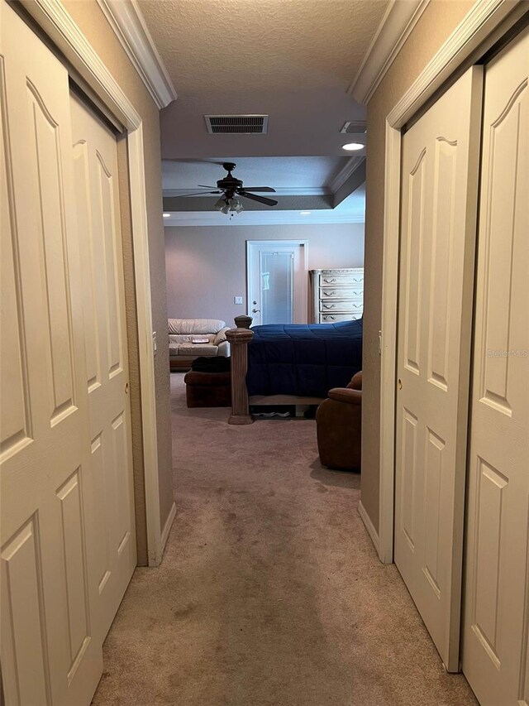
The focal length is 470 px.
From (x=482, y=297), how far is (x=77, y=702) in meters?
1.70

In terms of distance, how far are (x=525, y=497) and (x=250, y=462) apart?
103 inches

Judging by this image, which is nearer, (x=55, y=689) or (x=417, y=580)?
(x=55, y=689)

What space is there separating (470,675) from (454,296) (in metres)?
1.24

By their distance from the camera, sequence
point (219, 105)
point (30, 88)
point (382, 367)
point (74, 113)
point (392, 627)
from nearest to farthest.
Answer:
point (30, 88)
point (74, 113)
point (392, 627)
point (382, 367)
point (219, 105)

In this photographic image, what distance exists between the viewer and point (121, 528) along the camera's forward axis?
6.62 feet

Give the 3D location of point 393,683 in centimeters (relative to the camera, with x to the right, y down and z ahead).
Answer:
(43, 111, 158)

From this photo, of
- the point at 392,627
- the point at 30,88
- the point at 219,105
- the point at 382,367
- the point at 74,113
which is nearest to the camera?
the point at 30,88

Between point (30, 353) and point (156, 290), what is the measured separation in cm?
130

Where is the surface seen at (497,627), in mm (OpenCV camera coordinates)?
(672, 793, 1356)

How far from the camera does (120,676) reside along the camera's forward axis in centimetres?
162

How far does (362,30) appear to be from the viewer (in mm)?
1953

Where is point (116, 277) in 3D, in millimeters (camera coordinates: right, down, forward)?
(-627, -318, 1983)

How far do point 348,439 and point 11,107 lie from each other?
2.83 meters

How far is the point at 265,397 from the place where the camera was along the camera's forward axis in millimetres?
4805

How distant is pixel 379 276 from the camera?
2.30 m

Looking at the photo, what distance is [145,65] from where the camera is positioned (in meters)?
2.09

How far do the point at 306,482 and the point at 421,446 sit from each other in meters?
1.53

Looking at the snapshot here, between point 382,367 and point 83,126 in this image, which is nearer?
point 83,126

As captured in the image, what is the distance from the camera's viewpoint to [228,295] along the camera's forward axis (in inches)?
322

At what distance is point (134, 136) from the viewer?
2.03m

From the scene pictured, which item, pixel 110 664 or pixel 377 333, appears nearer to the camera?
pixel 110 664

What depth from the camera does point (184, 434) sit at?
170 inches
